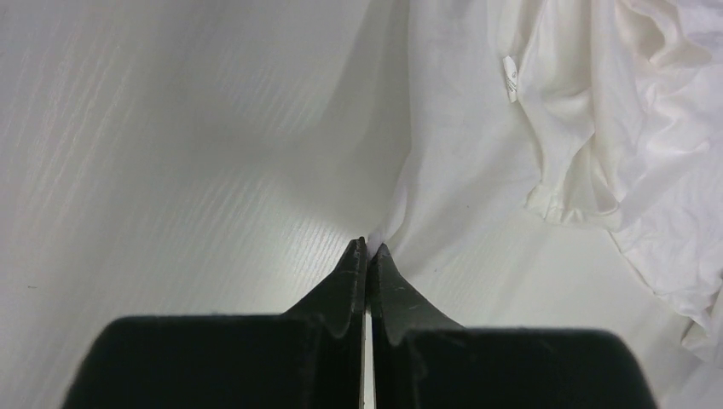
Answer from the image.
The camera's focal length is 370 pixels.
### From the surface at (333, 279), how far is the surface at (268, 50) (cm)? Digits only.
11.5

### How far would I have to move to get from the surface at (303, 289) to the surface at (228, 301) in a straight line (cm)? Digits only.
4.1

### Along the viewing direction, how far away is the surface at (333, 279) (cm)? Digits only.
10.2

